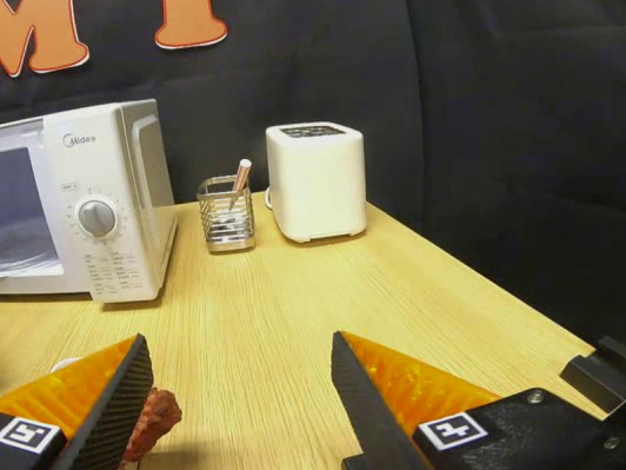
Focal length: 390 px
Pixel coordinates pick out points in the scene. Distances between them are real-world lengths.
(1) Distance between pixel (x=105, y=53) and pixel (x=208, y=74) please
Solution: 23.3cm.
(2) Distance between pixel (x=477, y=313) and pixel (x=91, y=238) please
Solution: 39.2cm.
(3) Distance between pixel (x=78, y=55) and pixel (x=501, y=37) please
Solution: 88.5cm.
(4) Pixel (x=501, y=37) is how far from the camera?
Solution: 58.5cm.
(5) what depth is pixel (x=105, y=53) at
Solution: 59.9cm.
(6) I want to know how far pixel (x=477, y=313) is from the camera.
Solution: 33.6cm.
